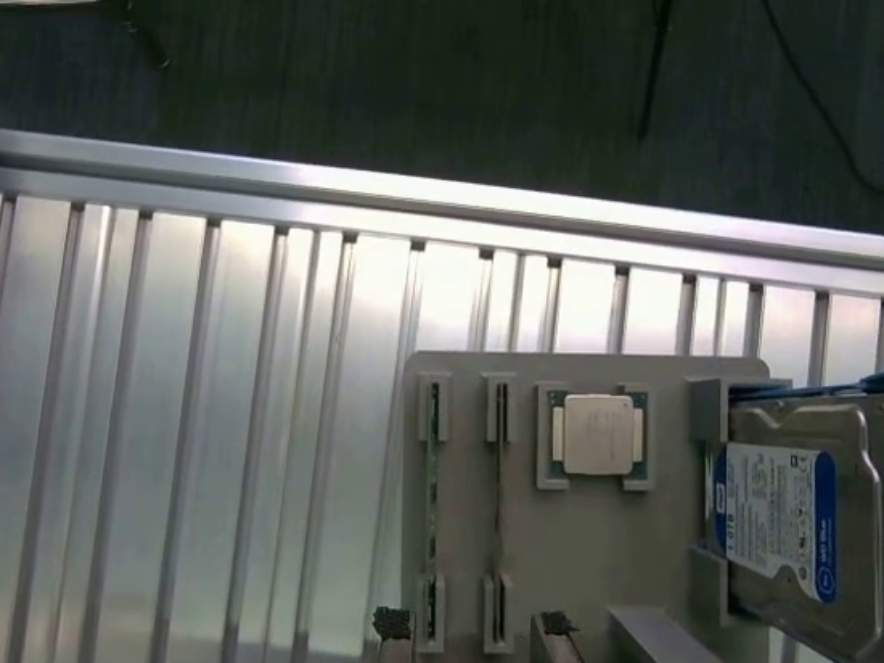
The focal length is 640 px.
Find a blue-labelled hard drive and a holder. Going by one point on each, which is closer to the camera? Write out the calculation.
Blue-labelled hard drive: pixel (789, 531), depth ≈ 26.8 cm
Holder: pixel (572, 547), depth ≈ 35.3 cm
Comparison: 26.8 < 35.3
Closer: blue-labelled hard drive
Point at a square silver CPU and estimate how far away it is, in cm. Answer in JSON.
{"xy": [597, 435], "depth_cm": 34.3}
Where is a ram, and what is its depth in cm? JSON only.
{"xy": [431, 515], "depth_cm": 34.0}
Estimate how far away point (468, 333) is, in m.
0.364
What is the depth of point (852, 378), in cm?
37.0
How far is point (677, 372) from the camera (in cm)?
35.9
